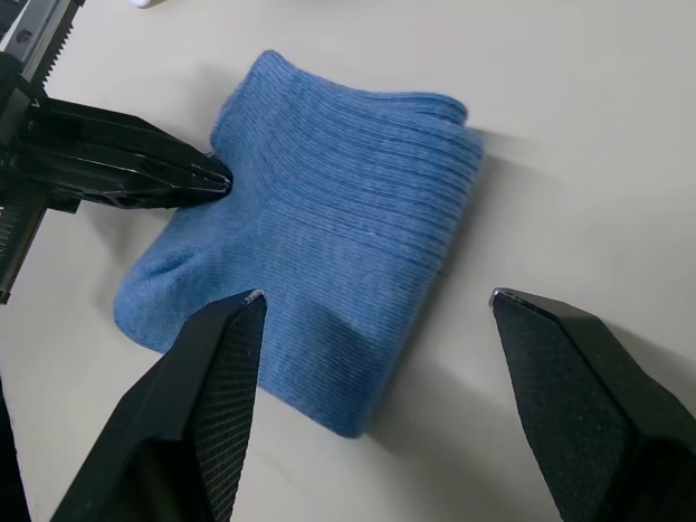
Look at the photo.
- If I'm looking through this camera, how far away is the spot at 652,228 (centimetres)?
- Approximately 9.2 cm.
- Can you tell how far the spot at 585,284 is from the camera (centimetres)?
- Approximately 9.4 cm.
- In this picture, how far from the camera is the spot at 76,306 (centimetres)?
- Approximately 20.8 cm.
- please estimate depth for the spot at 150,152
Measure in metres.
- Approximately 0.152 m.
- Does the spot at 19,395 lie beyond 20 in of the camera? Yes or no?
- No.
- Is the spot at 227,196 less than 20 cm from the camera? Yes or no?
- Yes.
